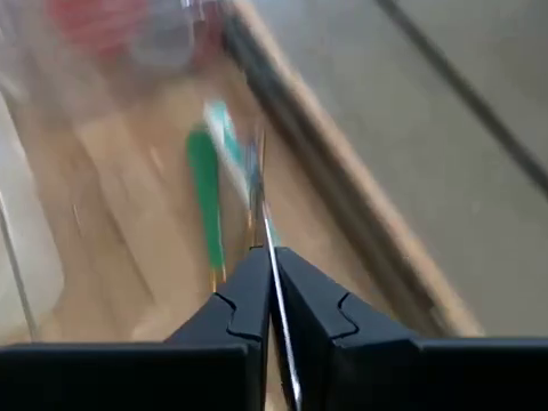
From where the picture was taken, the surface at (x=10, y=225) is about 6 in away.
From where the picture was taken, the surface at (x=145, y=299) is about 9 in away.
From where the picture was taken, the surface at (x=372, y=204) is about 10 in away.
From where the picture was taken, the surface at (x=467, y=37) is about 62 in away.
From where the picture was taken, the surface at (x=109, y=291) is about 9 in away.
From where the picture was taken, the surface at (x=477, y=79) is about 59 in away.
